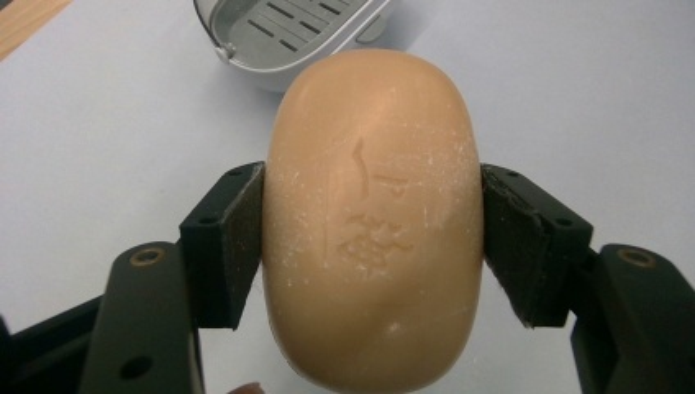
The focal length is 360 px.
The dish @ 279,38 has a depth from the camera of 20.4 cm.
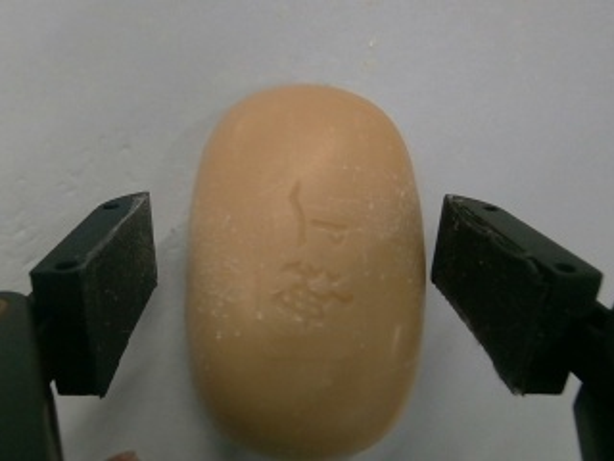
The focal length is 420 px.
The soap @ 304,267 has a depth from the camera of 8.4 cm.
